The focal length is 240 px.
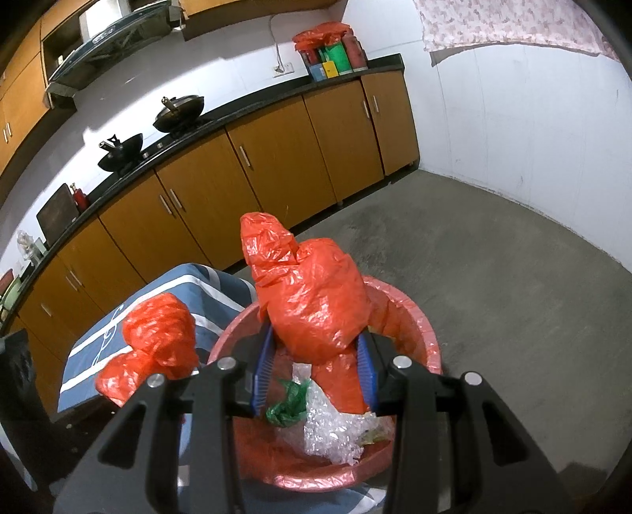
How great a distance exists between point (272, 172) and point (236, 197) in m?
0.221

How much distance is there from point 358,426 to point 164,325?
0.679 ft

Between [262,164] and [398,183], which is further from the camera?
[398,183]

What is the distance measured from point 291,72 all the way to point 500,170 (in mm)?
1519

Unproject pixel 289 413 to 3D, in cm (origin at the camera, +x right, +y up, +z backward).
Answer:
(-3.5, -21.6, -28.6)

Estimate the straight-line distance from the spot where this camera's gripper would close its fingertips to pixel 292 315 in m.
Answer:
0.029

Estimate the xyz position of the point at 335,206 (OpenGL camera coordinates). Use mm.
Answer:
(131, 315, -1482)

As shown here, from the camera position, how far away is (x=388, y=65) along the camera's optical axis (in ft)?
3.900

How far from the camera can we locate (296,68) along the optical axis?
137.1 centimetres

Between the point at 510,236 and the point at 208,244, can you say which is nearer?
the point at 510,236

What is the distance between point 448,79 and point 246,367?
153.6 centimetres

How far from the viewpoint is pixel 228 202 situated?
1114 mm

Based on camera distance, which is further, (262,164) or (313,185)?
(313,185)

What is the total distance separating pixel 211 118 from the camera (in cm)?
130.2

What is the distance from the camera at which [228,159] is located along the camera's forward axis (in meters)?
1.017

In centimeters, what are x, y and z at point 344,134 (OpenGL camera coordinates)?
(16.5, 68.1, -121.1)

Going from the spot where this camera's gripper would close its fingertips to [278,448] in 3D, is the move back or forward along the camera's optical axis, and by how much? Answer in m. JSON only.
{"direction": "forward", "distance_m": 0.097}

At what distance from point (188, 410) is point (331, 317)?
7.0 centimetres

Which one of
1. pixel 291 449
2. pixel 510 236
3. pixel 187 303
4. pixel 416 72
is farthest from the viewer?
pixel 416 72

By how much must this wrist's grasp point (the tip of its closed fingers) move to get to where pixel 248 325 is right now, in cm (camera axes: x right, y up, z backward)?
(-9.7, -6.0, -20.2)

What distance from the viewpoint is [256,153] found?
1.065 metres

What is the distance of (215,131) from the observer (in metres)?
0.926

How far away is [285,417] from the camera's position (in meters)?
0.281

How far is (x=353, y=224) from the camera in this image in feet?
4.284

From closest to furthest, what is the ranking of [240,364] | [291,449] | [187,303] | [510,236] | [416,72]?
[240,364] → [291,449] → [187,303] → [510,236] → [416,72]

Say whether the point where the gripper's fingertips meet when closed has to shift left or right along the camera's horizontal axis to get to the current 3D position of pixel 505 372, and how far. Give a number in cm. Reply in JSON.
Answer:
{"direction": "right", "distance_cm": 56.0}

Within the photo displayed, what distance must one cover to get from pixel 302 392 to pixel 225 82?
174.1 cm
